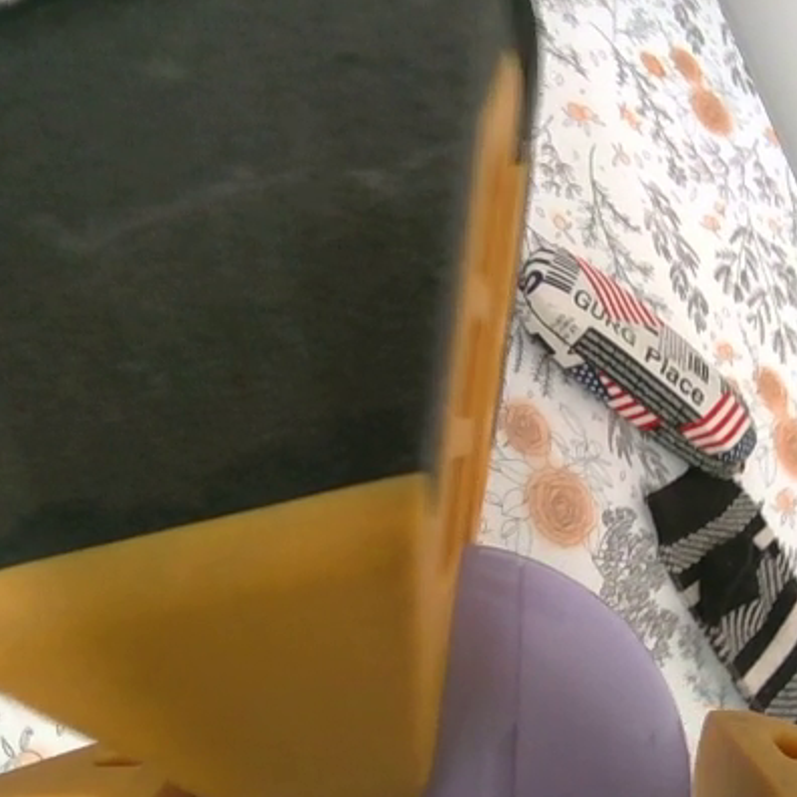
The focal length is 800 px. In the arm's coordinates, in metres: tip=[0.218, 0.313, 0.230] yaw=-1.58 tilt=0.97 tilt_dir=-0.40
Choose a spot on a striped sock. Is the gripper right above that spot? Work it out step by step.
Striped sock: pixel (761, 590)
Where the gripper would land: (465, 754)
Offset right in the picture ~ 0.291 m
Offset up in the picture ~ 0.098 m
Picture right, in the arm's axes = (cos(yaw), sin(yaw)) = (cos(-1.58), sin(-1.58)) = (-0.009, -1.000)
Picture up, in the arm's axes = (-sin(yaw), cos(yaw)) = (1.000, -0.009)
Move = offset right * picture right + offset up * picture up = 0.291 * (-0.009, -1.000) + 0.098 * (1.000, -0.009) = (0.095, -0.292) m
Target = tip + move = (0.218, 0.313) + (0.095, -0.292) = (0.313, 0.021) m
Length of the move = sqrt(0.095**2 + (-0.292)**2) = 0.307 m
Lined up (within 0.02 m)? 0.307 >= 0.02, so no
